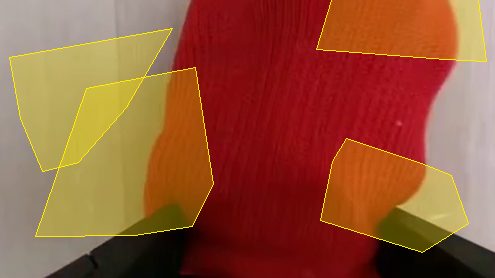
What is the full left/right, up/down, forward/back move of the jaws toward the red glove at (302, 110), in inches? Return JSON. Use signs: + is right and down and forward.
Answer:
{"right_in": 0.1, "down_in": -1.3, "forward_in": -0.6}
